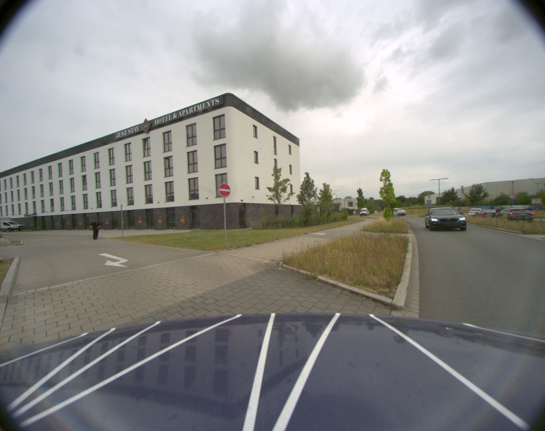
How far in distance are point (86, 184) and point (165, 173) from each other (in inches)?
752

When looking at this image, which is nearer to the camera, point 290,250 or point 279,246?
point 290,250

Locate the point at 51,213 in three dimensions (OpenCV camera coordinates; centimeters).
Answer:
(-4393, -92, 3792)

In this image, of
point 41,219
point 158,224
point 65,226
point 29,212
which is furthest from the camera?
point 29,212

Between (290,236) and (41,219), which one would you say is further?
(41,219)

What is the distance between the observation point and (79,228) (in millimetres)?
33750

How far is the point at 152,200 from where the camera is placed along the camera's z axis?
2544 centimetres

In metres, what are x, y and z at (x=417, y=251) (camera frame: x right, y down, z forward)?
(5.91, 1.39, 7.88)

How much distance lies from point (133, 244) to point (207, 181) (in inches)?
417

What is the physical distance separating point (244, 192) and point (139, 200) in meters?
16.2

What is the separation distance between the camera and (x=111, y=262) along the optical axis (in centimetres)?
715

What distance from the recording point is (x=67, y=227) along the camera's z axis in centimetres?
3541

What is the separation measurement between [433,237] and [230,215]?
17.0m

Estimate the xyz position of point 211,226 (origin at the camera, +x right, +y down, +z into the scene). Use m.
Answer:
(-7.02, 1.04, 21.64)

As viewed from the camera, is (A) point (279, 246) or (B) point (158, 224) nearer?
(A) point (279, 246)

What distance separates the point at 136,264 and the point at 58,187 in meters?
47.3

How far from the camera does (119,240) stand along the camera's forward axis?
16033 mm

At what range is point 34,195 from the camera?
41.2 metres

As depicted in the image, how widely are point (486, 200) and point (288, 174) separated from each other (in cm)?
7438

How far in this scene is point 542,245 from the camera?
7604 mm

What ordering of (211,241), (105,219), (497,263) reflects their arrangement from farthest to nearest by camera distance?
1. (105,219)
2. (211,241)
3. (497,263)

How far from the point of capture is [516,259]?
5.92 metres

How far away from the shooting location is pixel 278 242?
10.4 meters
